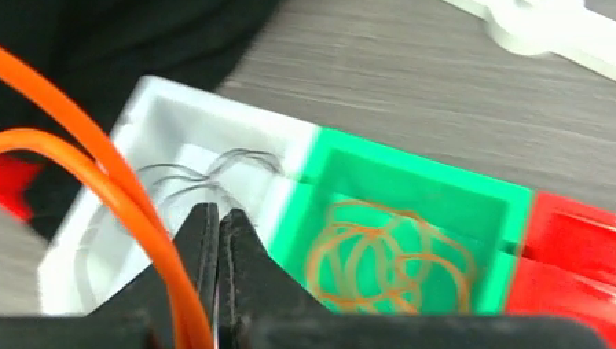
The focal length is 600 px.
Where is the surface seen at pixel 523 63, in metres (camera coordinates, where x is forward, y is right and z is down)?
(0.446, 0.152, -0.080)

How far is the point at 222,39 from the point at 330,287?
200 mm

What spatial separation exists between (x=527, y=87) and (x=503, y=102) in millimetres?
20

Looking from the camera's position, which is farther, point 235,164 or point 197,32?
point 197,32

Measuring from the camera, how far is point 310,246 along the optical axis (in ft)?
1.188

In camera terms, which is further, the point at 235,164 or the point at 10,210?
the point at 10,210

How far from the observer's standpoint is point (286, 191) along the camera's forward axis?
0.341 meters

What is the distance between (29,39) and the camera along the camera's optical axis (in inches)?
12.50

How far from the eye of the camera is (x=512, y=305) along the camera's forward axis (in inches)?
12.12

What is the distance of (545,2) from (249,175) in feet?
0.751

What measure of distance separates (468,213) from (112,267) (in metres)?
0.225

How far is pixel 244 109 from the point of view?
0.363m

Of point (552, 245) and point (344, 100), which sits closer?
point (552, 245)

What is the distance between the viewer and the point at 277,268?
0.102 meters

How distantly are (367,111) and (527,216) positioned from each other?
5.99 inches

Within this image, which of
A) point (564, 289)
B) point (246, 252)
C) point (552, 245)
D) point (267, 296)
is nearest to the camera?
point (267, 296)

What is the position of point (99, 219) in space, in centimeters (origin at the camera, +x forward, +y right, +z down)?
(35.5, -12.8, 2.8)

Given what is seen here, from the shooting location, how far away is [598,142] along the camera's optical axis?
0.419m

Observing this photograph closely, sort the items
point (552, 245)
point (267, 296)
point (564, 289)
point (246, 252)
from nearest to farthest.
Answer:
1. point (267, 296)
2. point (246, 252)
3. point (552, 245)
4. point (564, 289)

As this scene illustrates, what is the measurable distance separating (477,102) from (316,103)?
11.3 cm

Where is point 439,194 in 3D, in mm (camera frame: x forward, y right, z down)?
(349, 73, 11)

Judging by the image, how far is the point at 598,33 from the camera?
0.425 meters

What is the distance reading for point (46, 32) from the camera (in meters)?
0.331
